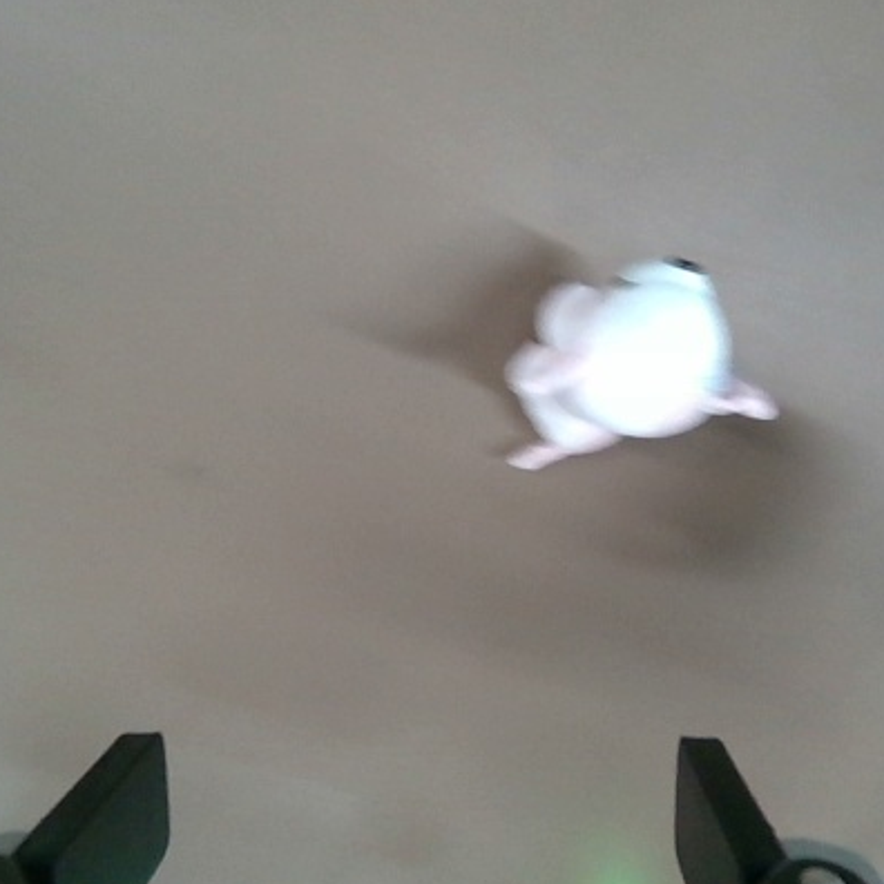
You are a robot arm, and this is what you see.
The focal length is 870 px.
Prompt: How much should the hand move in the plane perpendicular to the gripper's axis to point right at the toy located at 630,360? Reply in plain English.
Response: Needs 10.1 centimeters right and 9.0 centimeters up to point at the toy located at 630,360.

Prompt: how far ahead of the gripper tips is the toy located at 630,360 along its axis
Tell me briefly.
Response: Around 35.9 centimeters to go.

